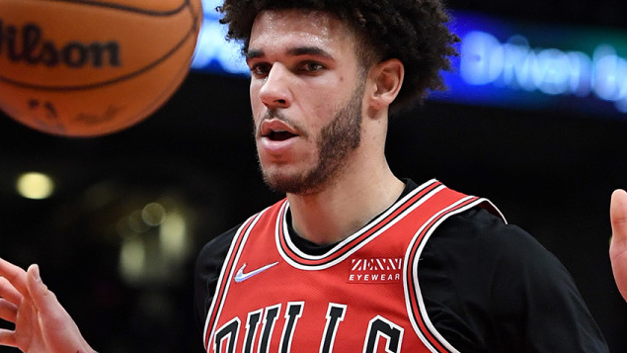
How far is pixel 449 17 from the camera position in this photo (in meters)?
7.23

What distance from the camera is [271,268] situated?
6.54m

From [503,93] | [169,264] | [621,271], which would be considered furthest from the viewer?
[169,264]

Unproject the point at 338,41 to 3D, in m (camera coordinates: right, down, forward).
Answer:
(0.06, -0.36, 6.56)

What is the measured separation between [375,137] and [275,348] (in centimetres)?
77

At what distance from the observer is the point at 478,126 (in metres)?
28.3

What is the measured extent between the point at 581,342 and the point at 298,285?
92cm

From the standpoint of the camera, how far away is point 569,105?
86.6 feet

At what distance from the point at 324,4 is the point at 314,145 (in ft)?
1.39

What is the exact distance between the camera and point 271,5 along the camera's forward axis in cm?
670

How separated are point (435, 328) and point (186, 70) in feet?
5.50

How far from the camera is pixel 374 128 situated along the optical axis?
6630 mm

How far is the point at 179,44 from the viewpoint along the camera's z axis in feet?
23.2

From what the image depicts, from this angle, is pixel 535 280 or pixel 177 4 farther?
pixel 177 4

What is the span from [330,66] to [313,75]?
52mm

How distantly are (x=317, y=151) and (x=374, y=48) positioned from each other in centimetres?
48

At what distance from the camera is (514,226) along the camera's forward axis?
6.17 meters

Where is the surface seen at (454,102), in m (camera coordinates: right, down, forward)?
(1.47, -0.77, 26.00)

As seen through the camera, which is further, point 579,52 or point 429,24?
point 579,52

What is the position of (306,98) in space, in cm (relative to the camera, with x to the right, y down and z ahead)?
(-2, -20, 638)

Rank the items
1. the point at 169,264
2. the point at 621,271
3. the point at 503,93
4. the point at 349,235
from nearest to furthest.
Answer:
the point at 621,271 → the point at 349,235 → the point at 503,93 → the point at 169,264

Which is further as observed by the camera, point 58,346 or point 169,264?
point 169,264

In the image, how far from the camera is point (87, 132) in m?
7.04
